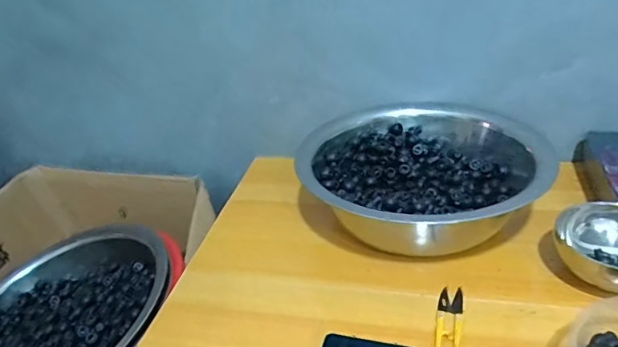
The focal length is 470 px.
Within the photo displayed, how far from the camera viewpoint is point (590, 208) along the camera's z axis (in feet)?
1.59

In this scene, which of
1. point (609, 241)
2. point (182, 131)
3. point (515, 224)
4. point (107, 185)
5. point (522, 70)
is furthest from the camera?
point (182, 131)

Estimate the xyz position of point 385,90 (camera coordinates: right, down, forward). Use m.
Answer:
(0.107, -0.118, 0.681)

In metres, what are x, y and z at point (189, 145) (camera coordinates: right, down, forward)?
(-0.222, -0.051, 0.866)

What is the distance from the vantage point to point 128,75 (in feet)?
2.78

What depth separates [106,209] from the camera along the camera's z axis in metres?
0.80

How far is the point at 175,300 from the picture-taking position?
0.51 m

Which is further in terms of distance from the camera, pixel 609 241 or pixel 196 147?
pixel 196 147

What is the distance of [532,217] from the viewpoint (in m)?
0.59

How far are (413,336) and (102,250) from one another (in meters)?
0.51

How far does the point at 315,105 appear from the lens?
0.70 meters

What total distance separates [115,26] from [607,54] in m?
0.73

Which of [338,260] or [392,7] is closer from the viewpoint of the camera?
[338,260]

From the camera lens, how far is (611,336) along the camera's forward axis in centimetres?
38.9

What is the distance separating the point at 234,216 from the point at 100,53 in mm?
438

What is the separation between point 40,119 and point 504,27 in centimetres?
80.5

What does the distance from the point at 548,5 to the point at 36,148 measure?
919mm

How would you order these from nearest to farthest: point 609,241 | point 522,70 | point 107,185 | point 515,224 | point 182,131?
point 609,241, point 515,224, point 522,70, point 107,185, point 182,131

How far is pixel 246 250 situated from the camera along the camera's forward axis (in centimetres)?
57.8

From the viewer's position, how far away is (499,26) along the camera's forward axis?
2.041 feet

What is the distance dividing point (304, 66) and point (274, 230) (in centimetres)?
24.4

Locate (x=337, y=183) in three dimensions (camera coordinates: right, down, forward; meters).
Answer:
(0.035, 0.014, 0.603)
